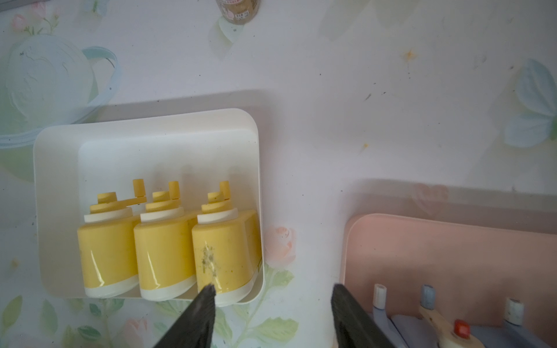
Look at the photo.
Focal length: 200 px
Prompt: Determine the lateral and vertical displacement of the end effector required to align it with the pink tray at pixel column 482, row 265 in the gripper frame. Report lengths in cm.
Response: 22.0 centimetres to the right / 7.8 centimetres down

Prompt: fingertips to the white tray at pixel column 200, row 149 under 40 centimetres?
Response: yes

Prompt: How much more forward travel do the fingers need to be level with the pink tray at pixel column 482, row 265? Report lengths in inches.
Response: 3.4 inches

